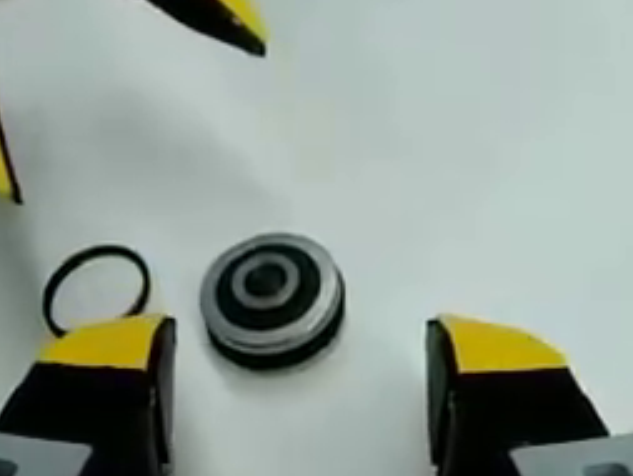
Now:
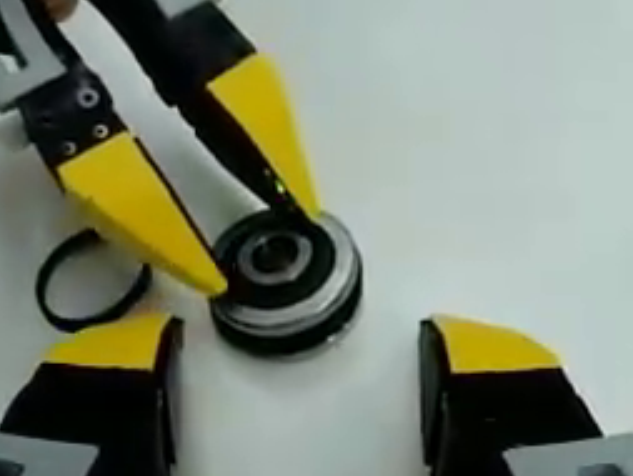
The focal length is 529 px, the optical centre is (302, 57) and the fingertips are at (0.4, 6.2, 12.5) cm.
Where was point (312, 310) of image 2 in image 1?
[299, 331]
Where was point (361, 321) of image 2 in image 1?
[346, 338]
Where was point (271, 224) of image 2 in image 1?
[262, 249]
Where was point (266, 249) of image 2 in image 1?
[257, 274]
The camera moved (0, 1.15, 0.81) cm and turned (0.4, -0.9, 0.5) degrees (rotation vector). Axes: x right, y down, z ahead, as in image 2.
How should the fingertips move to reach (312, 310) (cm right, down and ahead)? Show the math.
Same point in image 1: (299, 331)
Lens distortion: too large to triangulate
Depth: about 11.8 cm
Right of the camera: about 0.2 cm
Down from the camera: about 6.1 cm
Offset = (right, down, depth) - fingertips = (0.2, 6.1, 11.8) - (0.4, 6.2, 12.5) = (-0.2, -0.1, -0.7) cm
Between the fingers? yes
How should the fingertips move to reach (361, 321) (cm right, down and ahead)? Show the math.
Same point in image 1: (346, 338)
Lens distortion: too large to triangulate
Depth: about 13.1 cm
Right of the camera: about 1.6 cm
Down from the camera: about 7.2 cm
Offset = (right, down, depth) - fingertips = (1.6, 7.2, 13.1) - (0.4, 6.2, 12.5) = (1.2, 1.0, 0.6) cm
Between the fingers? maybe
